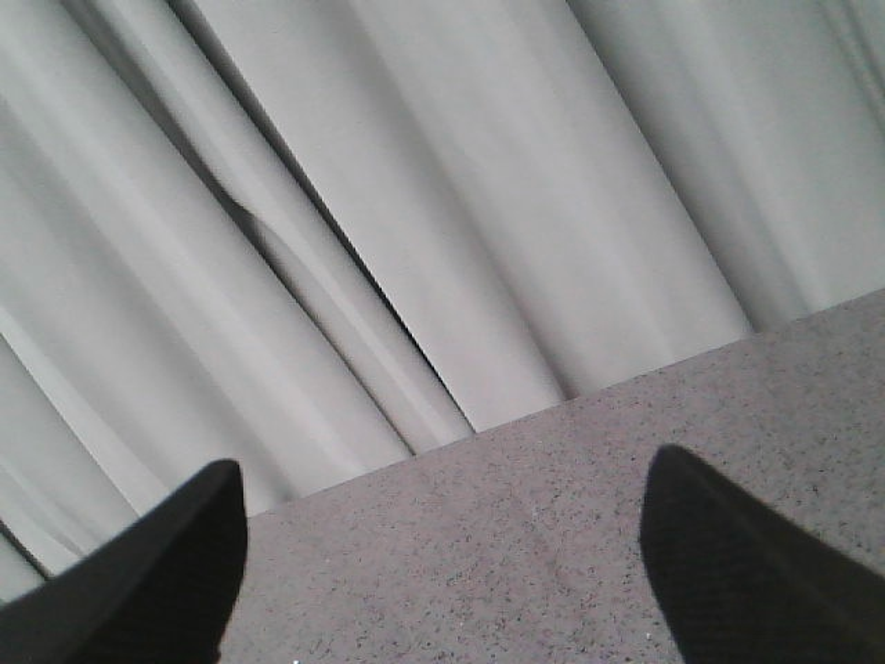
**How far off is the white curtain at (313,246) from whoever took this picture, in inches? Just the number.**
23.7

